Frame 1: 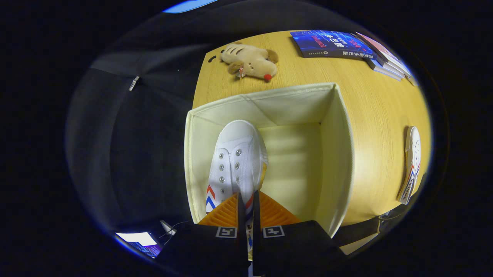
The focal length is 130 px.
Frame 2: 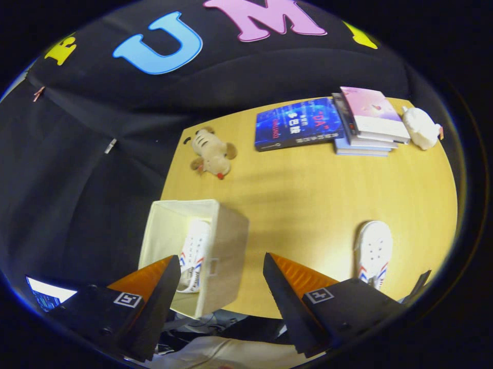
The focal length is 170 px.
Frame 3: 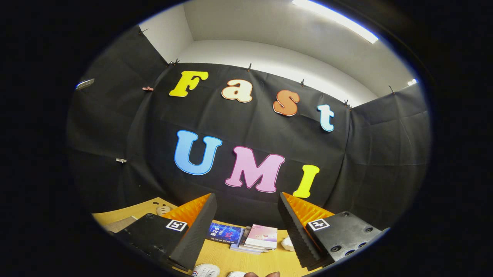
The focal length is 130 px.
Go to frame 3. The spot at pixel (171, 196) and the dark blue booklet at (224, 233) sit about 57.9 centimeters from each other.
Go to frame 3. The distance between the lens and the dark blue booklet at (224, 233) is 49.5 centimeters.
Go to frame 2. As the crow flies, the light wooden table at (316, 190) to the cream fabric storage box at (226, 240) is 25.7 centimeters.
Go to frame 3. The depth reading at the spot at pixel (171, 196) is 78.1 centimeters.
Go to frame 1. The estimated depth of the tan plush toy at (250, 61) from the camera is 26.4 centimeters.
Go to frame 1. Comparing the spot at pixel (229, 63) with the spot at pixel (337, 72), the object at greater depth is the spot at pixel (229, 63).
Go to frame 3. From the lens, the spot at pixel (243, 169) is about 80.6 centimeters away.
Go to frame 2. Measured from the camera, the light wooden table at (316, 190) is 39.8 centimeters away.
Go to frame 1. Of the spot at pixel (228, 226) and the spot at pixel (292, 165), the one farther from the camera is the spot at pixel (292, 165).
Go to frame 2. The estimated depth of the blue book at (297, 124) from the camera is 44.7 centimeters.
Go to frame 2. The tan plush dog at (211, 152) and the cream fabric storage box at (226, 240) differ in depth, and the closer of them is the cream fabric storage box.
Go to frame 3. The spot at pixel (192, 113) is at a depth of 86.6 centimeters.
